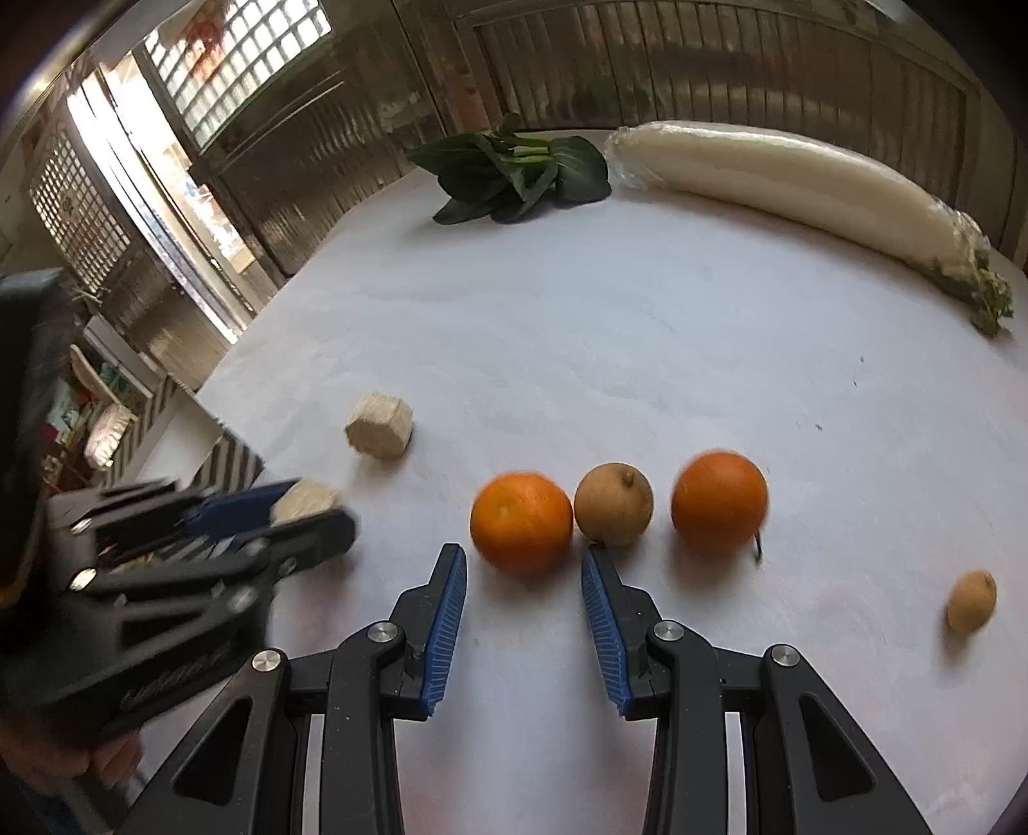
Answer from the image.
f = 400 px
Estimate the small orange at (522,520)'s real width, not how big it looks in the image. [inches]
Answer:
Approximately 1.2 in.
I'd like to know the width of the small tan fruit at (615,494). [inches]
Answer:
Approximately 0.9 in.
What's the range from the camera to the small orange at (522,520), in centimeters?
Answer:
Approximately 11.5 cm.
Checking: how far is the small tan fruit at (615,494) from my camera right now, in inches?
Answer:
Approximately 4.4 in.
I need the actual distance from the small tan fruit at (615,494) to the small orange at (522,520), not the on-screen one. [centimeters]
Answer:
Approximately 2.8 cm.
